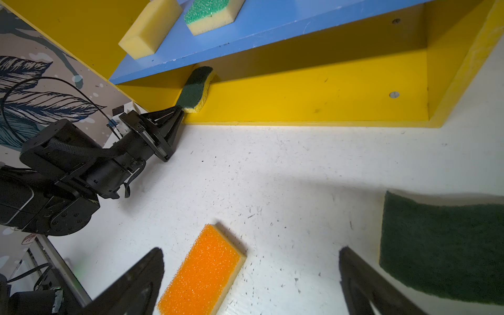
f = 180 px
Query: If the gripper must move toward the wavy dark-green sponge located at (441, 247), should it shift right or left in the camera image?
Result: right
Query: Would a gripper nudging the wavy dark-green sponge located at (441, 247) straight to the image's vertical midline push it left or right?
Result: left
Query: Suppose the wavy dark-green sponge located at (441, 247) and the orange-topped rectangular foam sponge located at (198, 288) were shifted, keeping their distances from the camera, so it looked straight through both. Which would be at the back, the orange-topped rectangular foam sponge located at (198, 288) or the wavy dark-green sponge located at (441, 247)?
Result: the orange-topped rectangular foam sponge
